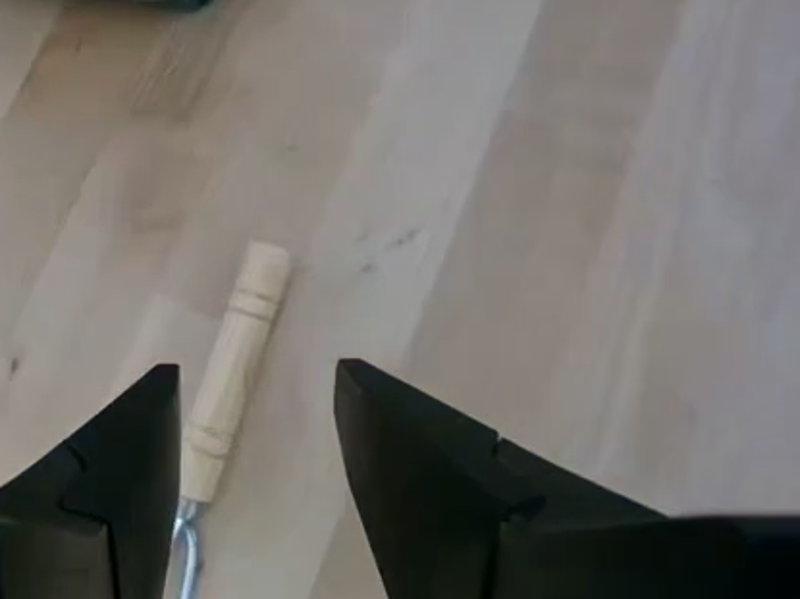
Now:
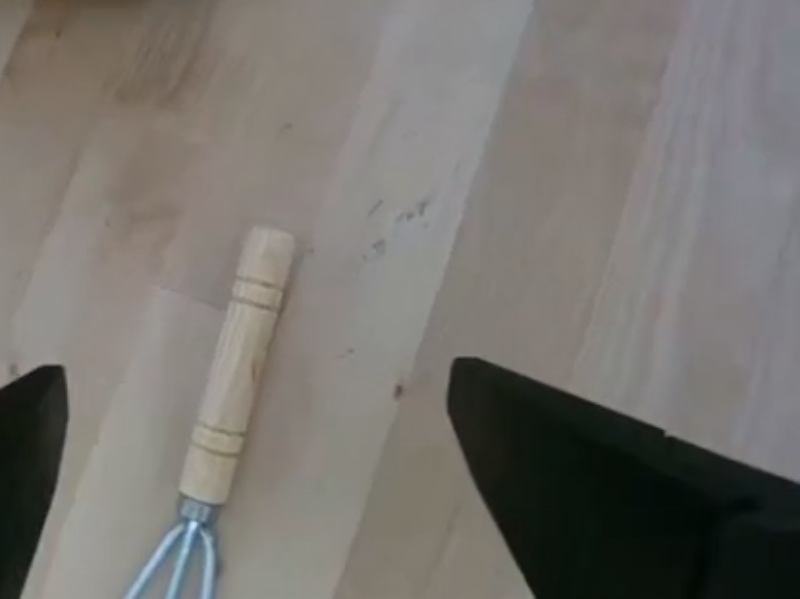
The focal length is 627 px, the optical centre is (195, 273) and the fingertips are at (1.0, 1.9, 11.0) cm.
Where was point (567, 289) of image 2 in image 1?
[544, 314]
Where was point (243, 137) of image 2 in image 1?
[249, 156]
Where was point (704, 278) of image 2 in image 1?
[670, 309]
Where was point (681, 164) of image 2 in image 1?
[653, 209]
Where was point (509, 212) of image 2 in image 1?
[493, 243]
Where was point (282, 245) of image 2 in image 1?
[279, 261]
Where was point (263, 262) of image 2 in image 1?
[260, 276]
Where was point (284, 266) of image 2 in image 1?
[279, 281]
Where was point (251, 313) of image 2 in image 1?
[246, 323]
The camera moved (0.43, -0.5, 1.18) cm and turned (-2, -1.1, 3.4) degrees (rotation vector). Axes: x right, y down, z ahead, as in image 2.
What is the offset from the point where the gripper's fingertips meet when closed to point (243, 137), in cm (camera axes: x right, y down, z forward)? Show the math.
In image 1: (249, 156)
Lens distortion: small, but the parallax is too slight for a reliable depth
Depth ≈ 23.3 cm
Right of the camera = (x − centre x) × depth / focal length = (243 − 195) × 23.3 / 627 = 1.8 cm
Down from the camera = (y − centre y) × depth / focal length = (137 − 273) × 23.3 / 627 = -5.1 cm
From the fingertips = (right, down, depth) − fingertips = (1.8, -5.1, 23.3) − (1.0, 1.9, 11.0) = (0.8, -7.0, 12.3) cm
Between the fingers? no
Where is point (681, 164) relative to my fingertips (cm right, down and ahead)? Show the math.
In image 1: (653, 209)
Lens distortion: small, but the parallax is too slight for a reliable depth
Depth ≈ 20.4 cm
Right of the camera ≈ 16.0 cm
Down from the camera ≈ -3.6 cm
From the fingertips = (right, down, depth) − fingertips = (16.0, -3.6, 20.4) − (1.0, 1.9, 11.0) = (15.0, -5.5, 9.4) cm
Between the fingers? no
